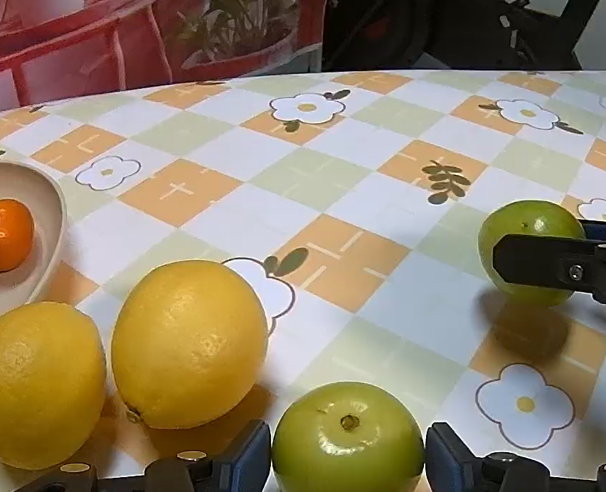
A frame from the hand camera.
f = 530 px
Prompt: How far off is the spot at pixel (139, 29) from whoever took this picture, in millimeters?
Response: ~891 millimeters

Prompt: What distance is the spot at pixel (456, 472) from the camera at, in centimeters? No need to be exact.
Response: ~10 centimeters

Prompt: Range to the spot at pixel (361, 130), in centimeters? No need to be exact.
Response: ~37 centimeters

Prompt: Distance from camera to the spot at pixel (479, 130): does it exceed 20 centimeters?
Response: yes

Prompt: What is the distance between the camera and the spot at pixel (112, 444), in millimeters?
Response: ~185 millimeters

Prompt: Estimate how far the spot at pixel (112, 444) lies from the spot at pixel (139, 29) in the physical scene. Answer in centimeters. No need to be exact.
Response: ~88 centimeters

